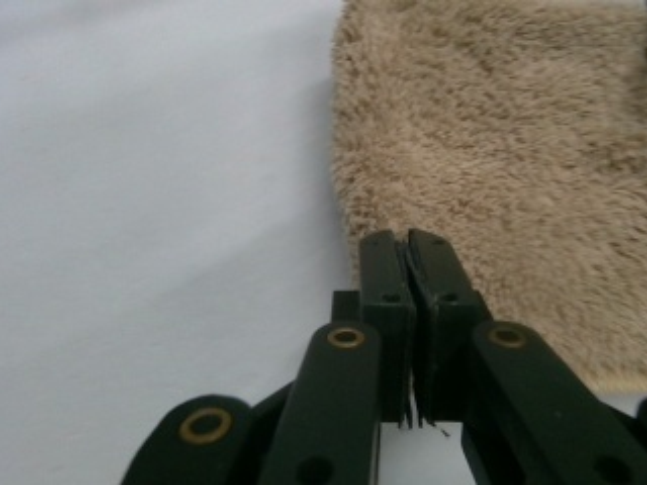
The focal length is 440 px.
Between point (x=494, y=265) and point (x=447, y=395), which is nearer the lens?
point (x=447, y=395)
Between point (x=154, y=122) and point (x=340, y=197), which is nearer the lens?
point (x=340, y=197)
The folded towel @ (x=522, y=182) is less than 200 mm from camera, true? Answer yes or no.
yes
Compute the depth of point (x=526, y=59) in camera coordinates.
136 mm
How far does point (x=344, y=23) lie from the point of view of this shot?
124 mm
